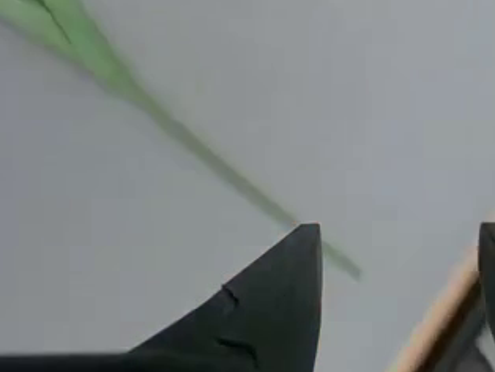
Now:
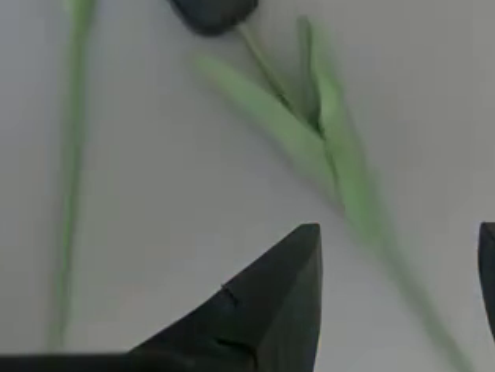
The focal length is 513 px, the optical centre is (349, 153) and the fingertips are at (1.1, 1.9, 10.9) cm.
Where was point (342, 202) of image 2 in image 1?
[79, 57]
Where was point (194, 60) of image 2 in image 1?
out of view
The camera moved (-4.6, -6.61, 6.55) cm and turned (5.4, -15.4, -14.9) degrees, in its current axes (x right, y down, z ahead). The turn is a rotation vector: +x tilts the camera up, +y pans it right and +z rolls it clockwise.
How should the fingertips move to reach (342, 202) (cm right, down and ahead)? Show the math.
Match in image 1: (79, 57)
Lens distortion: small
Corrected for the turn = (79, 57) rotated by (-5.4, 15.4, 14.9) degrees = (262, 70)
Disparity in y = 70 - 202 = -132 px
Pixels from centre = 70 - 153 = -83 px
Depth = (focal length × move down - pixels from centre × move ahead) / disparity = (513 × (-6.61) - (-83) × 6.55) / (-132) = (-3390.93 - (-543.65)) / (-132) = -2847.28 / (-132) = 21.6 cm
Right of the camera = (x - centre x) × depth / focal length = (342 - 349) × 21.6 / 513 = -0.3 cm
Down from the camera = (y - centre y) × depth / focal length = (202 - 153) × 21.6 / 513 = 2.1 cm
Offset = (right, down, depth) - fingertips = (-0.3, 2.1, 21.6) - (1.1, 1.9, 10.9) = (-1.4, 0.2, 10.7) cm
Between the fingers? no
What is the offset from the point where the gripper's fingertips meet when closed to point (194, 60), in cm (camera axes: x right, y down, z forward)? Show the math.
Match in image 1: out of view, so can't triangulate
Depth ≈ 21.3 cm
Right of the camera = (x - centre x) × depth / focal length = (194 - 349) × 21.3 / 513 = -6.4 cm
Down from the camera = (y - centre y) × depth / focal length = (60 - 153) × 21.3 / 513 = -3.9 cm
Offset = (right, down, depth) - fingertips = (-6.4, -3.9, 21.3) - (1.1, 1.9, 10.9) = (-7.5, -5.8, 10.4) cm
Between the fingers? no
